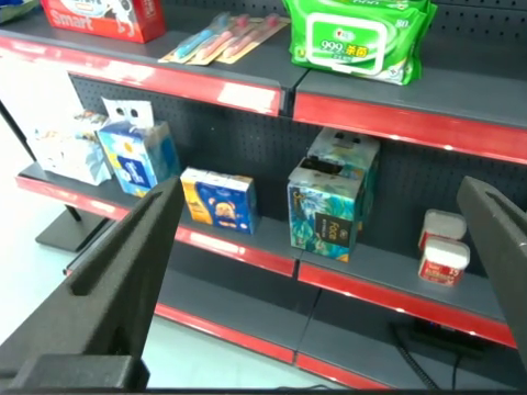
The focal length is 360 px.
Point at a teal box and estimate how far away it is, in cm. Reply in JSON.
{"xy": [138, 147], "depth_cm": 78.2}
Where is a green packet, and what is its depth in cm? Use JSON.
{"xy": [356, 36], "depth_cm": 48.7}
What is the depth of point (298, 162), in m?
0.951
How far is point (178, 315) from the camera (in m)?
1.062
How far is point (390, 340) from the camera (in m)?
1.017
